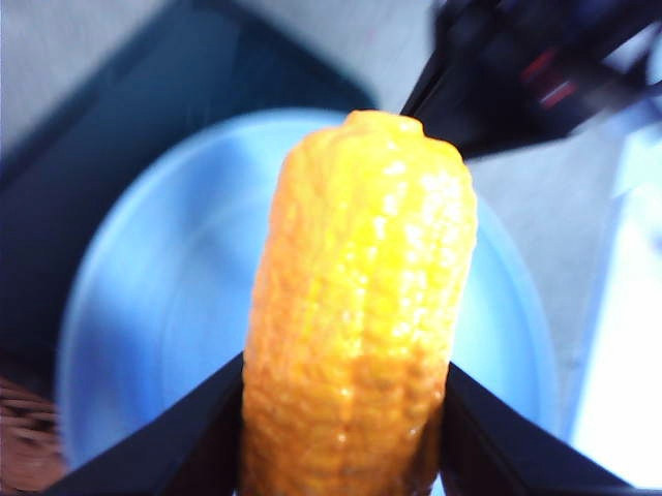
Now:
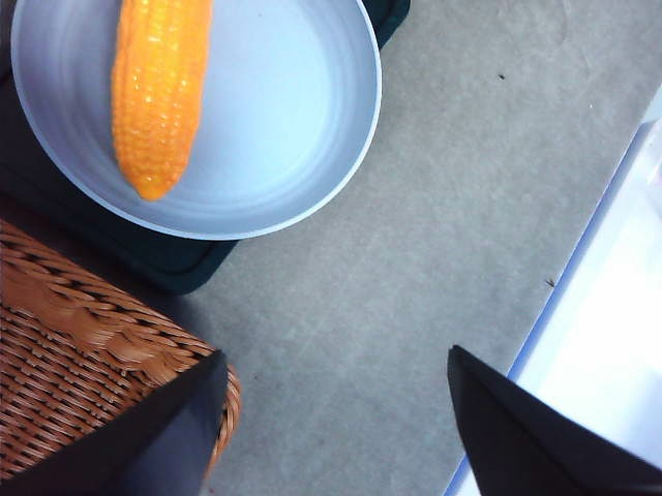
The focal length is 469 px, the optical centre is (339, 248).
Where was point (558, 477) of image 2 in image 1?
on the gripper
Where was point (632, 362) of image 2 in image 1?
out of view
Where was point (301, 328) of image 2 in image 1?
hidden
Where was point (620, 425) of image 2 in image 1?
out of view
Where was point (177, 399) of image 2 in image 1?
on the gripper
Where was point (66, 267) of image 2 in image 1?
[36, 404]
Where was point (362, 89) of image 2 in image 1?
hidden
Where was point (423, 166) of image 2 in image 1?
hidden
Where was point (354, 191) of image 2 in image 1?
hidden
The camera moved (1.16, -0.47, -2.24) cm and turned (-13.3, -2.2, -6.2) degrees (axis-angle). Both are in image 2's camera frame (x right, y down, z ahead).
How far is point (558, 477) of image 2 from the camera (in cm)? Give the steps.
Same point in image 1: it moves with the camera, so can't triangulate
Estimated depth ~ 7.2 cm
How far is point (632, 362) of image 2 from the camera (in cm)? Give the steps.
Same point in image 1: out of view, so can't triangulate
Estimated depth ~ 38.1 cm
